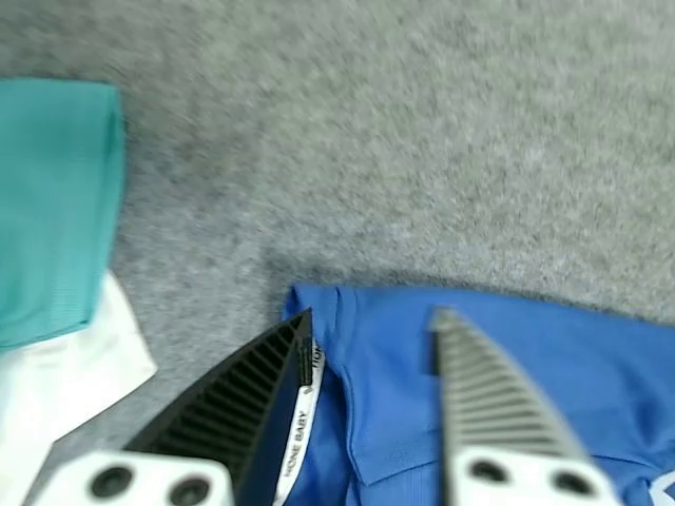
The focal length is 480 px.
- larger camera distance pixel x=208, y=325 or pixel x=669, y=17: pixel x=669, y=17
- the felt-like grey table at x=422, y=127 depth from viewpoint (cm): 21.8
- estimated depth of pixel x=20, y=339 (cm): 17.5
- pixel x=561, y=263 observed depth (cm): 22.3
